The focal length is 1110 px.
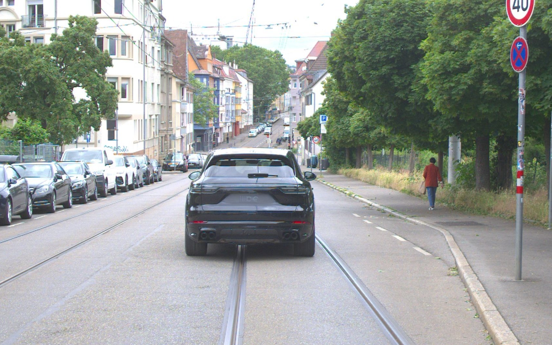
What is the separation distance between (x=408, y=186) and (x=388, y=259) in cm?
3212

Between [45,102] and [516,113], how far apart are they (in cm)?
3933

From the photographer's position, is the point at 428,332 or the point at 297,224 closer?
the point at 428,332

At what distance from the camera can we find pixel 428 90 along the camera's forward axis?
29.5 meters

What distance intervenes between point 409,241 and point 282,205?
6.02m

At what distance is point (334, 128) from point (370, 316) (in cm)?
6432

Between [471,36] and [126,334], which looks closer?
[126,334]

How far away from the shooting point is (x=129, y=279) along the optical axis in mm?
14154

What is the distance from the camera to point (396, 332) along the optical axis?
410 inches

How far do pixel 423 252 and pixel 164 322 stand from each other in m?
8.77

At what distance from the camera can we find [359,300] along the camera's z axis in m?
12.4

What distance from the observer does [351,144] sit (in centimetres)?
7148

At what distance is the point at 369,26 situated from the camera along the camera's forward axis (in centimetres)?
3137

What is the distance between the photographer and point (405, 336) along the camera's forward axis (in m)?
10.0

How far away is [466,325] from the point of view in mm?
10701

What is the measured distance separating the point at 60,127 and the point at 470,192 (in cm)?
3047

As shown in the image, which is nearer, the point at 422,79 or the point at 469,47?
the point at 469,47

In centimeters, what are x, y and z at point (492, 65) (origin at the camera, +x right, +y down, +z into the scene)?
(453, -222, 2334)

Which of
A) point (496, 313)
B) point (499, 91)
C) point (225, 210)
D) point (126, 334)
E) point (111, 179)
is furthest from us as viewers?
point (111, 179)

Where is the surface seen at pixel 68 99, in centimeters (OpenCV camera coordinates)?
(-1100, -383, 5892)

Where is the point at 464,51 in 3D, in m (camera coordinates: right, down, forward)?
(4.18, -2.66, 24.71)

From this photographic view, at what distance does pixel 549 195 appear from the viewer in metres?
27.2

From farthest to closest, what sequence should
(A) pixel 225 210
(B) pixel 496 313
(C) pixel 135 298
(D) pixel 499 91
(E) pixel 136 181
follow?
(E) pixel 136 181 → (D) pixel 499 91 → (A) pixel 225 210 → (C) pixel 135 298 → (B) pixel 496 313
